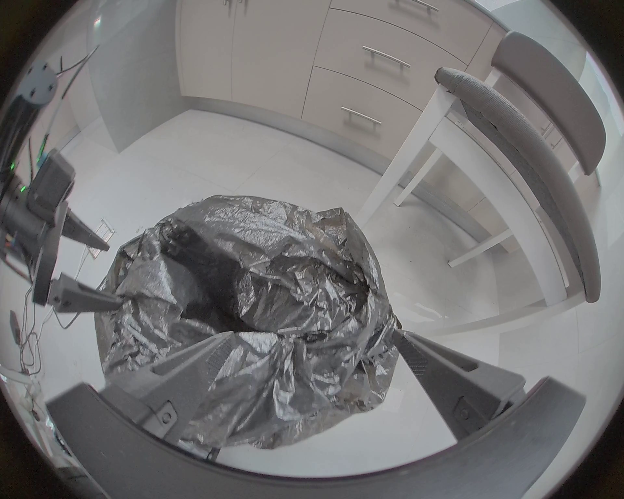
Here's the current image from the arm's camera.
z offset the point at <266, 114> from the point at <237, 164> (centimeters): 11.5
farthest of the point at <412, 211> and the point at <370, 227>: point at <412, 211>
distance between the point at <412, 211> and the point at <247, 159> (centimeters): 69.7
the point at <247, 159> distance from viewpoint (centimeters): 56.7
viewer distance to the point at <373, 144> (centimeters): 56.9
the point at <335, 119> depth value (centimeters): 54.2
